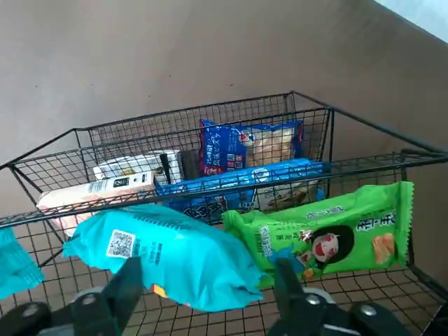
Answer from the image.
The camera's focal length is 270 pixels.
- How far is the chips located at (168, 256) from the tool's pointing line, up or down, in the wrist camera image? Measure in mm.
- up: 7mm
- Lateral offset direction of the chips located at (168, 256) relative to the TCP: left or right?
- left
